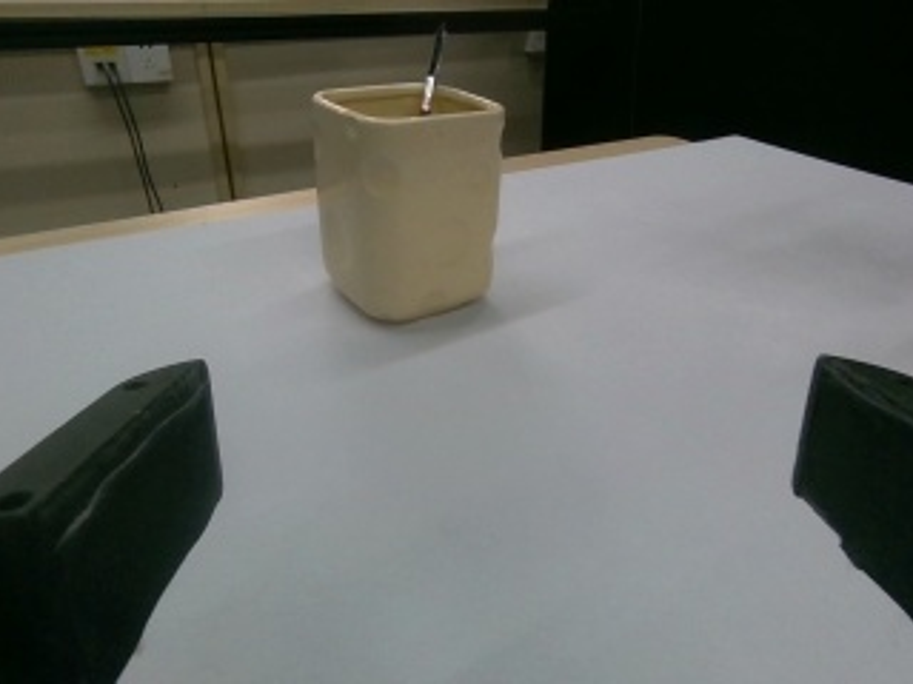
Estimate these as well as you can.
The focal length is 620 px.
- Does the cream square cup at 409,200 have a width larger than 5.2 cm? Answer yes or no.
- yes
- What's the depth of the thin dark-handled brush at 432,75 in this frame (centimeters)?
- Looking through the camera, the thin dark-handled brush at 432,75 is about 34.6 cm away.
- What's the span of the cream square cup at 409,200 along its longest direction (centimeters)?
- A ruler laid along the cream square cup at 409,200 would read about 13.7 cm.
